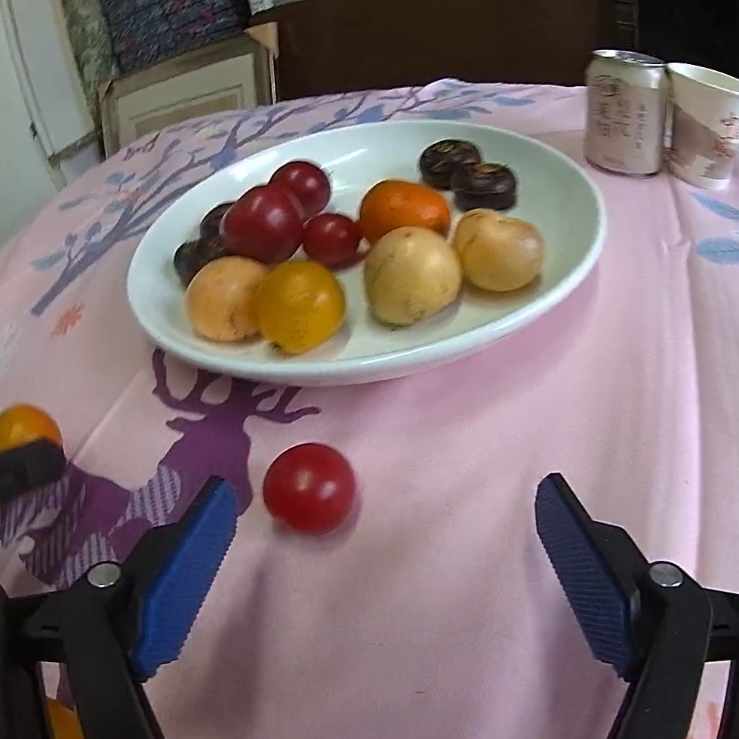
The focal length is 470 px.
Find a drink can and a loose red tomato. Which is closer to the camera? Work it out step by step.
Drink can: at (626, 112), depth: about 26.3 cm
Loose red tomato: at (309, 488), depth: about 13.6 cm
Compare the depths: 13.6 < 26.3
Answer: loose red tomato
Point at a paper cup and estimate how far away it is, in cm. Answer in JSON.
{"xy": [709, 124], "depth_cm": 23.6}
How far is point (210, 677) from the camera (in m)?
0.11
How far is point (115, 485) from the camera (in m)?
0.17
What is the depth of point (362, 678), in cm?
11.2
